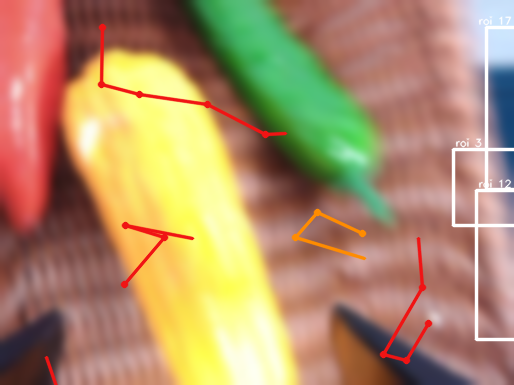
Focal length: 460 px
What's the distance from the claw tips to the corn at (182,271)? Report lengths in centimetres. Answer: From the fingertips, the distance to the corn at (182,271) comes to 2.0 centimetres.
